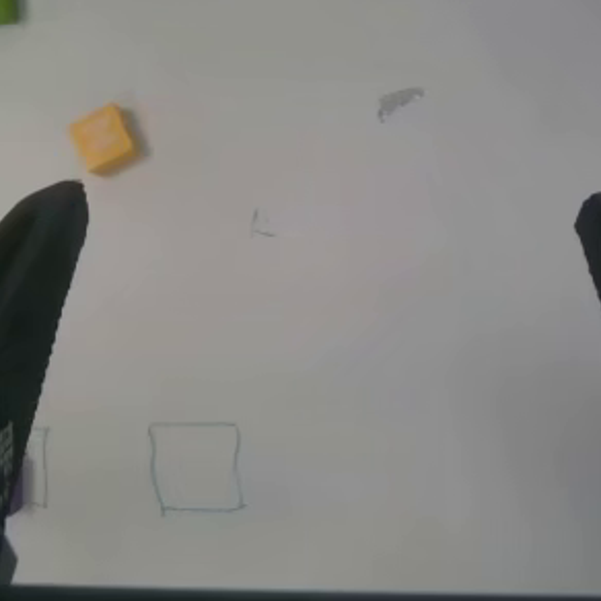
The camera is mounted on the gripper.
**Question:** the square seen at 194,447, width
A rough figure will do. Spell it out.
**Answer:** two inches

**Question:** Compute the depth of the square seen at 194,447 in camera coordinates. A rough figure will do. Spell it out.
**Answer:** fifteen inches

